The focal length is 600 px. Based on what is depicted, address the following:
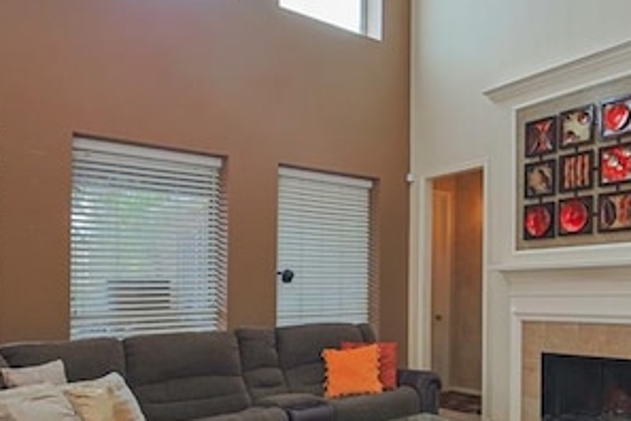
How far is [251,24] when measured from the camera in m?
5.20

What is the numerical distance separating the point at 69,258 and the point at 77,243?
0.15m

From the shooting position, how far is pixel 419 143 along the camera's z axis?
603cm

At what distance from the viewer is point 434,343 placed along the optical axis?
21.8 feet

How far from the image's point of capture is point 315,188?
5511mm

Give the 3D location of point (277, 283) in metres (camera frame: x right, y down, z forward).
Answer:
(-0.30, 0.64, 5.10)

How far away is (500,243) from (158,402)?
3018 mm

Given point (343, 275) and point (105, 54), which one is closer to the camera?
point (105, 54)

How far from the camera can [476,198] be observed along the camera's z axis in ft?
22.5

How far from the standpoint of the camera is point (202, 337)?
13.2ft

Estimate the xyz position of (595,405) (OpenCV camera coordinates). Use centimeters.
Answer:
(217, 150, 431)

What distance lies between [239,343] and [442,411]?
233cm

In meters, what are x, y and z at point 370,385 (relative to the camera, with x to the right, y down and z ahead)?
(0.41, 1.28, 4.23)

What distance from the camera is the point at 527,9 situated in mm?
5133

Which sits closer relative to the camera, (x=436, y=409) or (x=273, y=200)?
(x=436, y=409)

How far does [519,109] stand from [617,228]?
4.52 feet

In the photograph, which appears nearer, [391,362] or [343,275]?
[391,362]

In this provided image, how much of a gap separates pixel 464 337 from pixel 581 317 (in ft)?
8.32

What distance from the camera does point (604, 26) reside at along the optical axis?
14.8 feet

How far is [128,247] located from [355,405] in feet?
6.52

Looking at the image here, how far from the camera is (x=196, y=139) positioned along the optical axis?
4.78m
